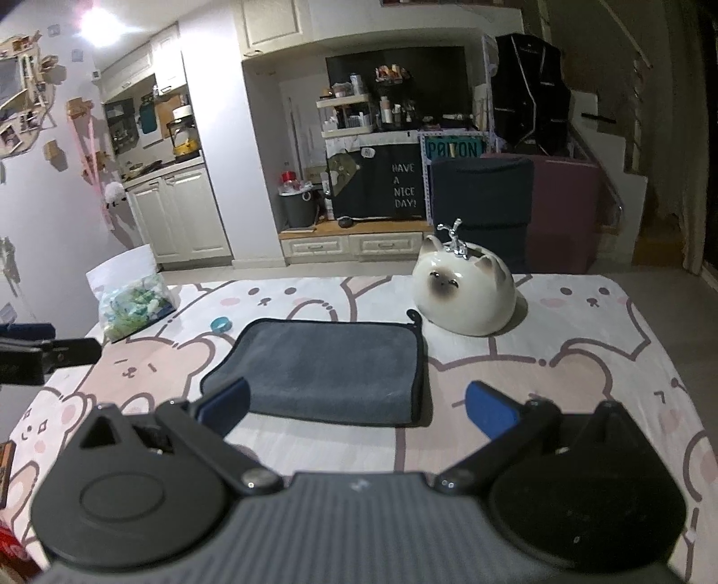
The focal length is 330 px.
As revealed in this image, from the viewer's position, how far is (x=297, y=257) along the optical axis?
93.67 inches

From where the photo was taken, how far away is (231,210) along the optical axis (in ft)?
7.314

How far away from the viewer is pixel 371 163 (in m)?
1.987

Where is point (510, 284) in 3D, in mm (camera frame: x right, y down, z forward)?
(225, -32, 459)

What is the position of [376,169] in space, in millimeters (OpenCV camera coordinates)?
(110, -867, 2004)

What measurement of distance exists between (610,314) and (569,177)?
1419 millimetres

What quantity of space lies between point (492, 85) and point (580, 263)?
1.195 meters

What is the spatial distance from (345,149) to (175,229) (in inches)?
60.70

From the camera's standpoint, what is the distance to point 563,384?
37.7cm

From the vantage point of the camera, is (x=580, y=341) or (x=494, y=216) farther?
(x=494, y=216)

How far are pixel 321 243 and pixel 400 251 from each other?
542 mm

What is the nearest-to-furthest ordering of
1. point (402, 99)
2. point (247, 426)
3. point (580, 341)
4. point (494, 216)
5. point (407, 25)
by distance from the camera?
point (247, 426)
point (580, 341)
point (494, 216)
point (407, 25)
point (402, 99)

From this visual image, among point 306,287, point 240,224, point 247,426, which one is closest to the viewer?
point 247,426

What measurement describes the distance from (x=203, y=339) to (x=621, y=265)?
257.3cm

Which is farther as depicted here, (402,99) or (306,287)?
(402,99)

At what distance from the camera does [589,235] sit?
5.367 ft

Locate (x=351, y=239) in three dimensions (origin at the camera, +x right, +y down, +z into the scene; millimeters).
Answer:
(-49, -444, 2213)

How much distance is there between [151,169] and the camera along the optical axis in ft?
7.566

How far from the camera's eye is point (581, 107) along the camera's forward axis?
4.492 ft

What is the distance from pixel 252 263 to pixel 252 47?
5.199ft

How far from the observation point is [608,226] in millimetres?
1767

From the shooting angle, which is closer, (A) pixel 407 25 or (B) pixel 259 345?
(B) pixel 259 345

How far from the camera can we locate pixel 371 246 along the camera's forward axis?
7.265ft
